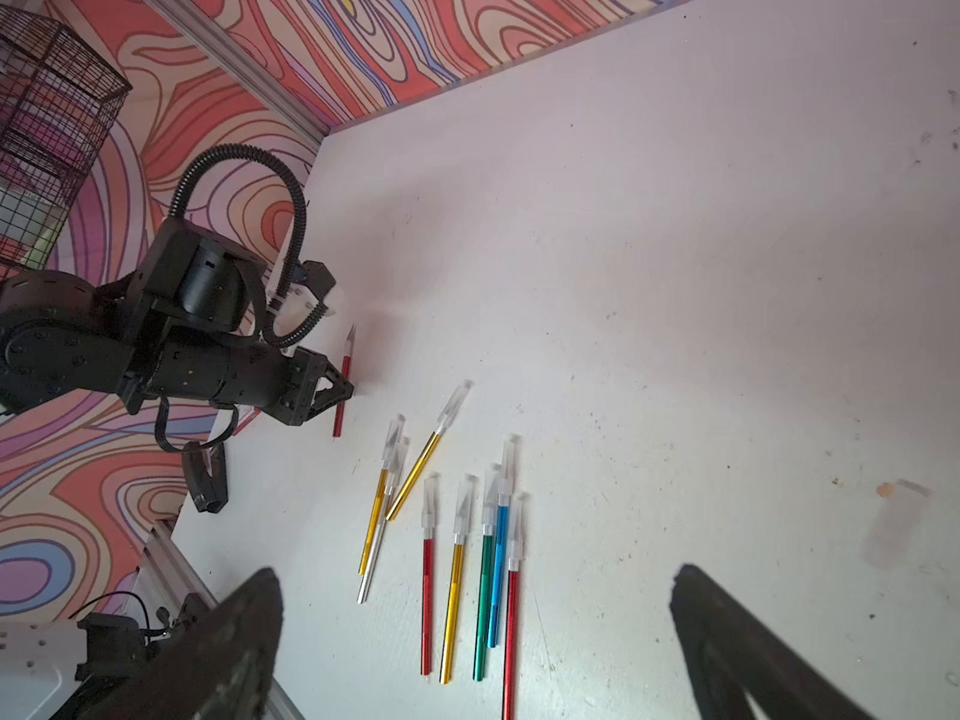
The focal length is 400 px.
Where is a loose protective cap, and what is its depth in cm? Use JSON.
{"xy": [893, 524], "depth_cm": 20.9}
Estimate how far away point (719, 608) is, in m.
0.082
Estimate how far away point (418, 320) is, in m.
0.464
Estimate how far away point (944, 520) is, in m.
0.199
